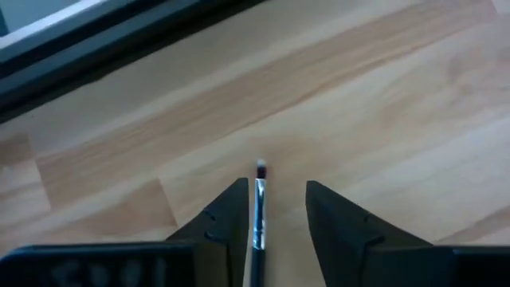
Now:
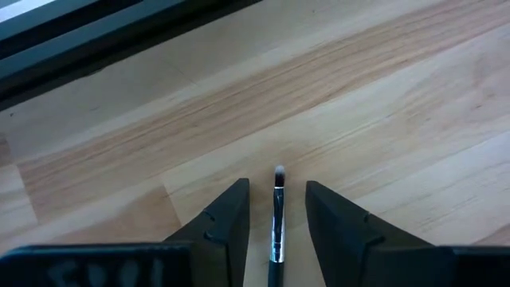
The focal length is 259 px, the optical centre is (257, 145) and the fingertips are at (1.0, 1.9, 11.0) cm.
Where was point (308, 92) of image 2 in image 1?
[290, 92]
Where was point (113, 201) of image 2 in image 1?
[115, 191]
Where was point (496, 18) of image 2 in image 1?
[466, 19]
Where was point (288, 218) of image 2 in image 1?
[271, 208]
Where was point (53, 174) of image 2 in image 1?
[66, 168]
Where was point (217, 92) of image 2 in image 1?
[209, 93]
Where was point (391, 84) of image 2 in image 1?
[367, 82]
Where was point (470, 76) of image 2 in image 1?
[445, 74]
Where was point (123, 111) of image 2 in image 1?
[126, 111]
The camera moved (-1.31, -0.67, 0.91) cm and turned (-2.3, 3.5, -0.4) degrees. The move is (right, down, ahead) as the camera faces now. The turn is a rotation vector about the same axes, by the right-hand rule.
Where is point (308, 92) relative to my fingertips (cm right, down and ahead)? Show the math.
In image 1: (290, 92)
Lens distortion: small
Corrected for the turn = (290, 92) rotated by (2.3, -3.5, 0.4) degrees = (275, 82)
Disparity in x = 275 - 308 = -33 px
Pixels from centre = 275 - 257 = 18 px
Depth = (focal length · move right - pixels from centre · move ahead) / disparity = (259 · (-1.31) - 18 · 0.91) / (-33) = (-339.29 - 16.38) / (-33) = -355.67 / (-33) = 10.8 cm
Right of the camera = (x - centre x) · depth / focal length = (308 - 257) · 10.8 / 259 = 2.1 cm
Down from the camera = (y - centre y) · depth / focal length = (92 - 145) · 10.8 / 259 = -2.2 cm
Offset = (right, down, depth) - fingertips = (2.1, -2.2, 10.8) - (1.0, 1.9, 11.0) = (1.1, -4.1, -0.2) cm
Between the fingers? no
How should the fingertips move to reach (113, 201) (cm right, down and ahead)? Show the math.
In image 1: (115, 191)
Lens distortion: small
Corrected for the turn = (115, 191) rotated by (2.3, -3.5, 0.4) degrees = (94, 181)
Disparity in y = 181 - 201 = -20 px
Pixels from centre = 181 - 145 = 36 px
Depth = (focal length · move down - pixels from centre · move ahead) / disparity = (259 · (-0.67) - 36 · 0.91) / (-20) = (-173.53 - 32.76) / (-20) = -206.29 / (-20) = 10.3 cm
Right of the camera = (x - centre x) · depth / focal length = (113 - 257) · 10.3 / 259 = -5.7 cm
Down from the camera = (y - centre y) · depth / focal length = (201 - 145) · 10.3 / 259 = 2.2 cm
Offset = (right, down, depth) - fingertips = (-5.7, 2.2, 10.3) - (1.0, 1.9, 11.0) = (-6.7, 0.3, -0.7) cm
Between the fingers? no
